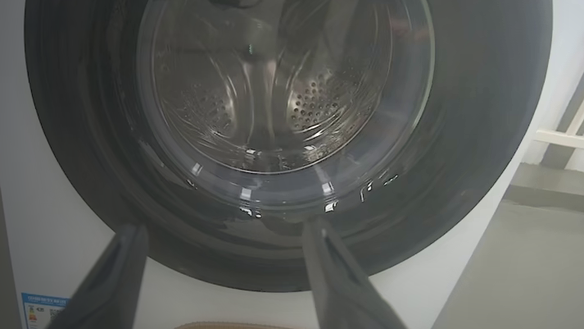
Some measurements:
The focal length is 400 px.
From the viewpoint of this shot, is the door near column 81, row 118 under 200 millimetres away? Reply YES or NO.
NO

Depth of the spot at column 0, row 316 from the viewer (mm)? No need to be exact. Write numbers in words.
six hundred two millimetres

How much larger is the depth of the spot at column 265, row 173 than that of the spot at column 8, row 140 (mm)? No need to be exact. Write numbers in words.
one hundred thirteen millimetres

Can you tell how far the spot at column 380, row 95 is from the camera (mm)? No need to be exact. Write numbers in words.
four hundred eighty-eight millimetres

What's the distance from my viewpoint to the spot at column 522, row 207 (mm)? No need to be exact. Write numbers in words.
one thousand five hundred twenty-one millimetres

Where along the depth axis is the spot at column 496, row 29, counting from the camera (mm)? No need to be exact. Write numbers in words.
three hundred ninety-nine millimetres

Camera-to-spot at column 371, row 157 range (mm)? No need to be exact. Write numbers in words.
five hundred two millimetres

